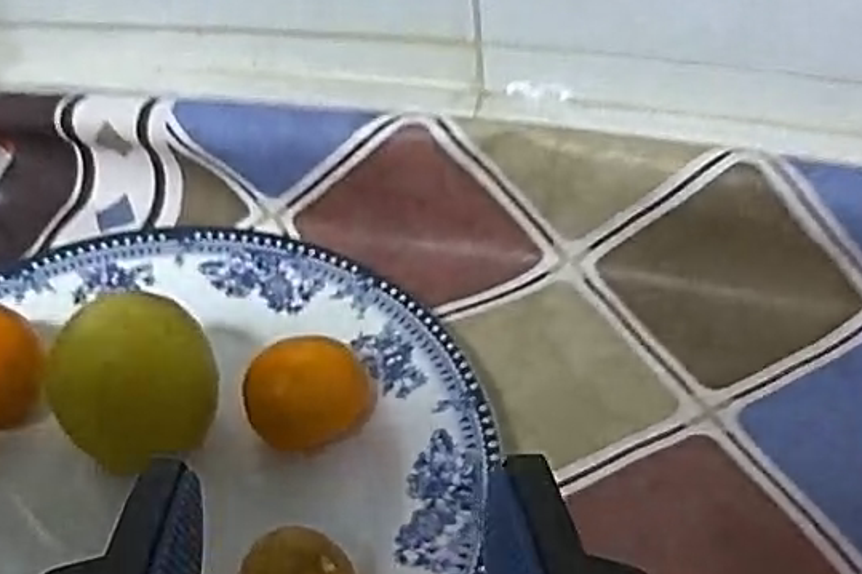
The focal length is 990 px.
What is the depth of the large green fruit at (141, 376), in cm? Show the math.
True span ≈ 4.9 cm
Opposite edges: (52, 412), (212, 348)
Span in pixels = √((212 - 52)² + (412 - 348)²) = 172 px
Depth = focal length · true span / span in pixels = 990 · 4.9 / 172 = 28.2 cm
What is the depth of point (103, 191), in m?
0.392
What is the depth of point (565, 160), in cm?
31.2
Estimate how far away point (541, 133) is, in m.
0.314
